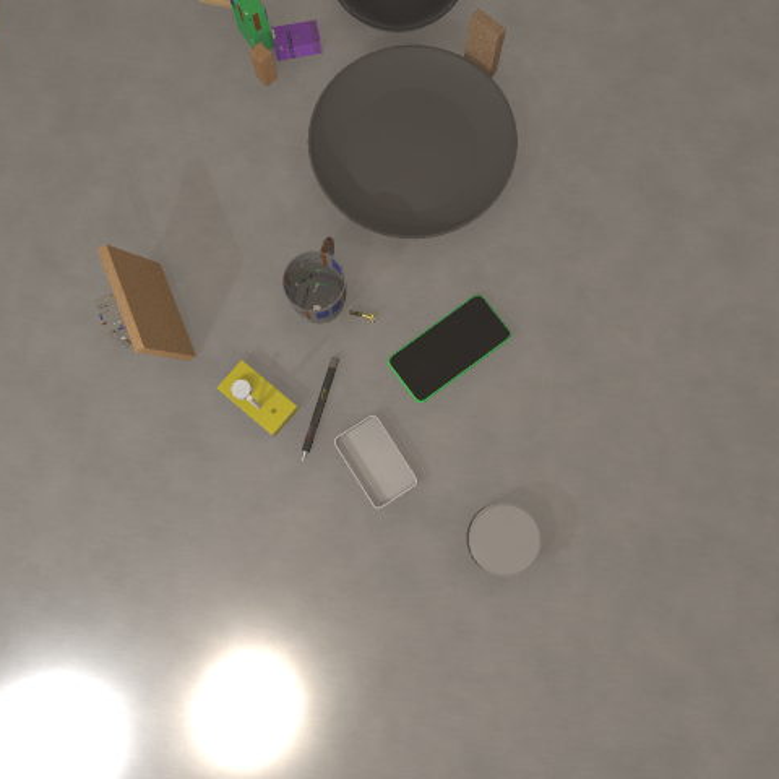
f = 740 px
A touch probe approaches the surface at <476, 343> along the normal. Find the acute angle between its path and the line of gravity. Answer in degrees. 0 degrees.
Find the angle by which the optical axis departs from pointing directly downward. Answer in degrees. 10 degrees.
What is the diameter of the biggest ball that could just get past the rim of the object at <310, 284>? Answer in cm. 7 cm.
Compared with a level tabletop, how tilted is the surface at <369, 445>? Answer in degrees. 0 degrees.
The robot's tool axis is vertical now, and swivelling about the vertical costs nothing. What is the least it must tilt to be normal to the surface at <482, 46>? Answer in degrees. 90 degrees.
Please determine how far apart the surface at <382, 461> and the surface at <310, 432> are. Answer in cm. 9 cm.
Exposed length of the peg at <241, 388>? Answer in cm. 1 cm.
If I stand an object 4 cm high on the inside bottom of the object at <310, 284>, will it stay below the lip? Yes.
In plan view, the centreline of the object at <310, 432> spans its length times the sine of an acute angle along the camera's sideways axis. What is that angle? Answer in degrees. 17 degrees.
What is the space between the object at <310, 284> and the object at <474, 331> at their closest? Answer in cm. 8 cm.
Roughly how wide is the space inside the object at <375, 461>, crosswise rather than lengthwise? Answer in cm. 6 cm.
